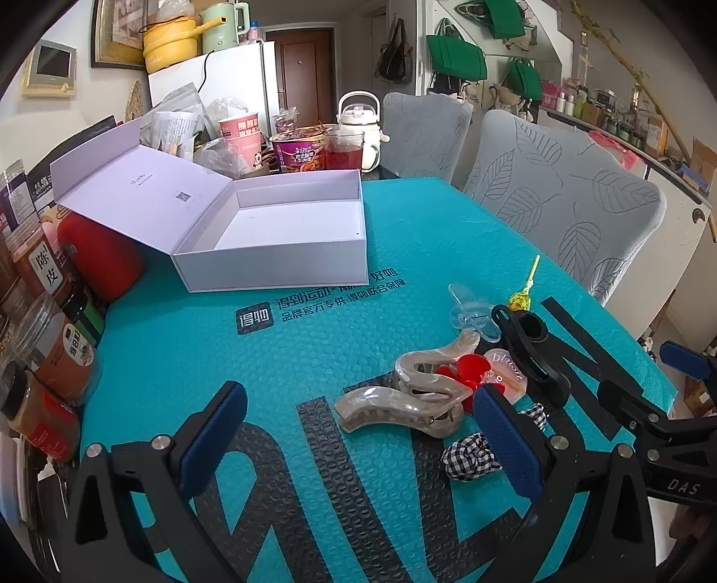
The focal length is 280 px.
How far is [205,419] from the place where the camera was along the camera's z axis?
0.075 meters

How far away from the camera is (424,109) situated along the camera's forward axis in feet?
2.425

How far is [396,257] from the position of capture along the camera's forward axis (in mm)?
332

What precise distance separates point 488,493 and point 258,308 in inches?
10.57

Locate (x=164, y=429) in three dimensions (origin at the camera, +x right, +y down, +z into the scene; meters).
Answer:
(-0.165, 0.108, 0.174)

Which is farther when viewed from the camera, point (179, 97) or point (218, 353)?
point (179, 97)

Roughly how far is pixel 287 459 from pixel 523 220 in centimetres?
55.8

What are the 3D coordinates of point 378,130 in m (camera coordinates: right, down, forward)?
(0.048, -0.392, 0.535)

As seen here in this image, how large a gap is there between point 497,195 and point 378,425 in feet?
1.747

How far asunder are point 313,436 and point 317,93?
413.7 centimetres

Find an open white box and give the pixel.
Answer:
(286, 241)

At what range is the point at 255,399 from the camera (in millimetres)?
202

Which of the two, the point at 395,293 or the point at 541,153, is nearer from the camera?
the point at 395,293

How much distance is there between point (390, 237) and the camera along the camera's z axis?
0.365 meters

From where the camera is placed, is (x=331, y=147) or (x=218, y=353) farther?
(x=331, y=147)

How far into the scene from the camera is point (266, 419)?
0.190 m

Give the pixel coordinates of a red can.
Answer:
(101, 255)

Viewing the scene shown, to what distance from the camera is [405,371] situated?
182 millimetres

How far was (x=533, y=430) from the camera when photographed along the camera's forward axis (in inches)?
2.69
